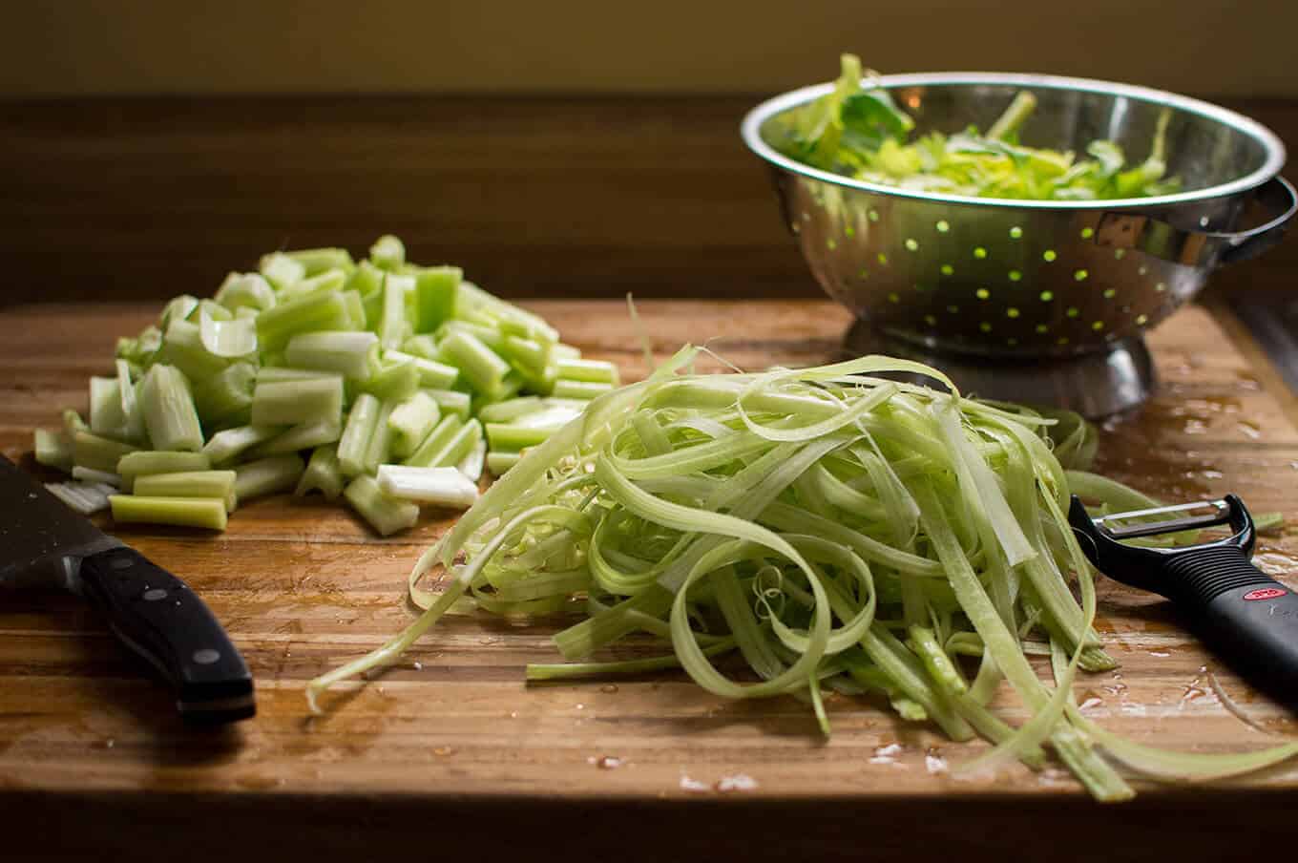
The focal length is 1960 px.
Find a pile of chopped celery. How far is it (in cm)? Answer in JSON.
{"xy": [321, 392], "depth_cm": 82.2}
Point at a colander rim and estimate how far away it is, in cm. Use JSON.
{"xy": [1040, 83], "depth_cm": 97.5}
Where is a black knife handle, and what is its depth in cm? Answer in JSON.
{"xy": [170, 634], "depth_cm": 66.6}
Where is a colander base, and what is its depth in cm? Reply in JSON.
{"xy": [1032, 378], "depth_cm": 88.2}
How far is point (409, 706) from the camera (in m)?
0.680
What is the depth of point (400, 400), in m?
0.846
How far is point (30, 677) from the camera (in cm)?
69.1
